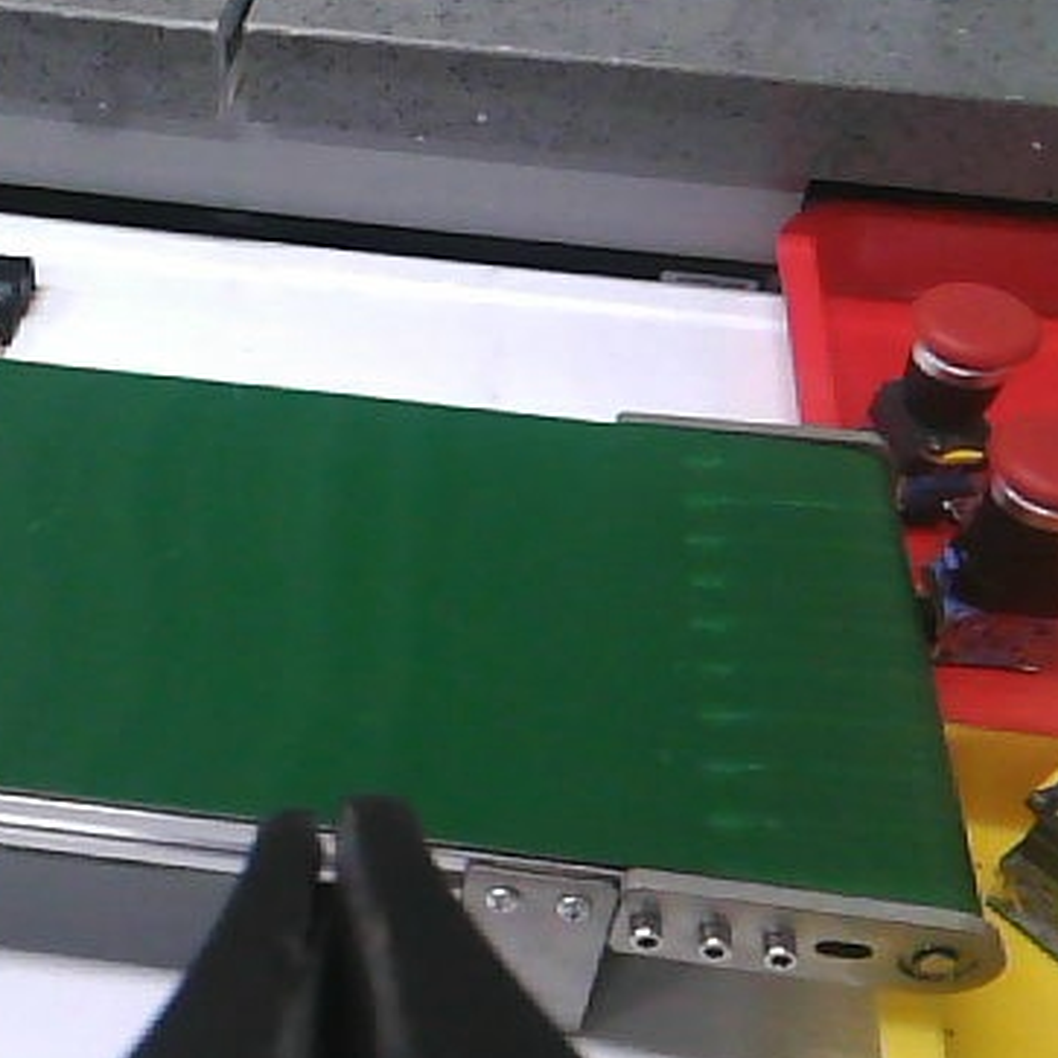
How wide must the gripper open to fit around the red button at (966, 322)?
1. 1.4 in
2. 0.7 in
1
